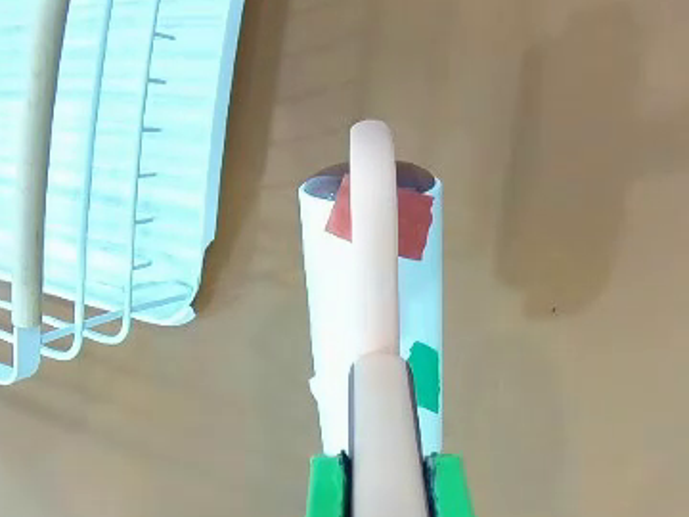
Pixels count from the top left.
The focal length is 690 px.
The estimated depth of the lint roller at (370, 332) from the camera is 187 mm.
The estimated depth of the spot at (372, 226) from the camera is 189 mm.
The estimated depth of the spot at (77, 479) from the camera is 495 mm.
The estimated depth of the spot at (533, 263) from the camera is 340 mm.
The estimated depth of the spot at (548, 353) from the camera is 341 mm.
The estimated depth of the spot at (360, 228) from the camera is 190 mm.
